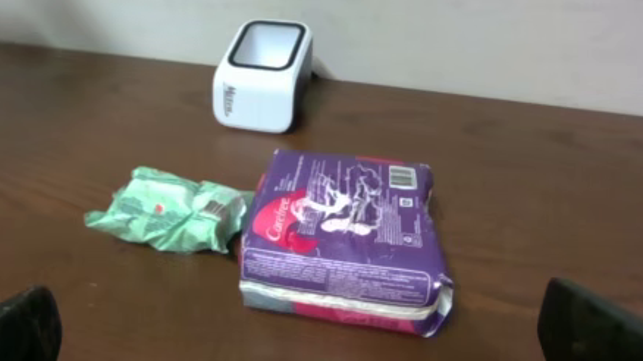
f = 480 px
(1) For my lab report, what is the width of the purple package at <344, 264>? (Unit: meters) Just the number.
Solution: 0.114
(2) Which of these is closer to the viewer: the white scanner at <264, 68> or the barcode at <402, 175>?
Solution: barcode
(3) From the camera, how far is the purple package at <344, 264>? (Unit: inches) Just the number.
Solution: 10.5
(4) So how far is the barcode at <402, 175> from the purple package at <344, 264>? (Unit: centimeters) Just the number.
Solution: 9.7
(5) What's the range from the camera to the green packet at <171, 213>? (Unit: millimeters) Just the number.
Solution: 339
